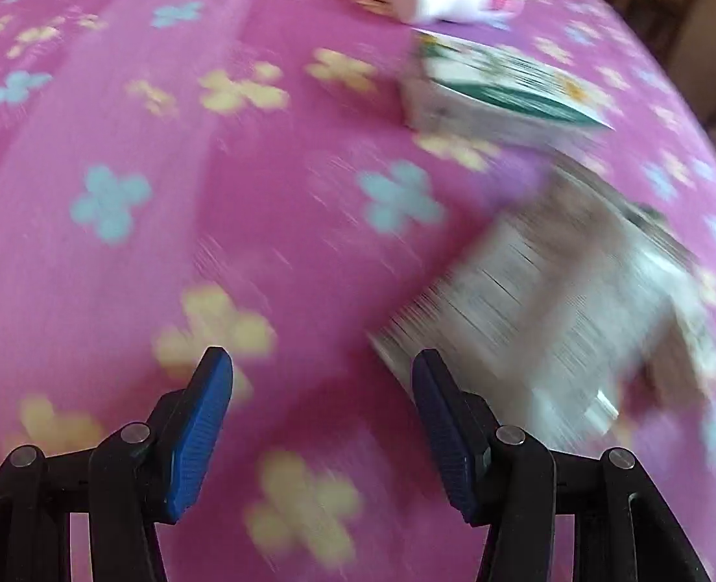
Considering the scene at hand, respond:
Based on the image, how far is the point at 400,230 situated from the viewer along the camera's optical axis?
0.557 ft

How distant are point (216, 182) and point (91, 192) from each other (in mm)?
59

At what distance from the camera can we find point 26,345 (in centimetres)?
11.4

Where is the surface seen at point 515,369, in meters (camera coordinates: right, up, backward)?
(0.049, -0.025, -0.116)

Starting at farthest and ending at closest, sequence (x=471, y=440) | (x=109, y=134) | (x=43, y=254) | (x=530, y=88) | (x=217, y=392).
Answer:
(x=530, y=88) → (x=109, y=134) → (x=43, y=254) → (x=217, y=392) → (x=471, y=440)

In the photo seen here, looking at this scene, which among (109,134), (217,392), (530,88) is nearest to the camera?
(217,392)

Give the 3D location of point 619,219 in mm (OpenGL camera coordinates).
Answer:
(103, 26, -131)

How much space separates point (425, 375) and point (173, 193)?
0.411 ft

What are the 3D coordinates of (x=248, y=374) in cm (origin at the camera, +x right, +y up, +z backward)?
(-3.7, -2.9, -13.2)

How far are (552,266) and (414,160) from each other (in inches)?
3.59

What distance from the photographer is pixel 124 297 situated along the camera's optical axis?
13.2 centimetres

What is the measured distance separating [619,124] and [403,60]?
7.93 inches

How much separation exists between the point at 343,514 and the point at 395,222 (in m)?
0.119

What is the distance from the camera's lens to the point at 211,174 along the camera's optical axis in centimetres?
16.1

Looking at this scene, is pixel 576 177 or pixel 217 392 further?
pixel 576 177

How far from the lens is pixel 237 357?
0.439 feet

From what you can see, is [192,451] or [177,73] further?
[177,73]

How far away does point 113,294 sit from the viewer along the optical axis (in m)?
0.131

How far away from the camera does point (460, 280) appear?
137mm

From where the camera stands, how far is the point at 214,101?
17.9cm

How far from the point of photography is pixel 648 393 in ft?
0.545

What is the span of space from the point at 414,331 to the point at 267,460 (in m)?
0.068
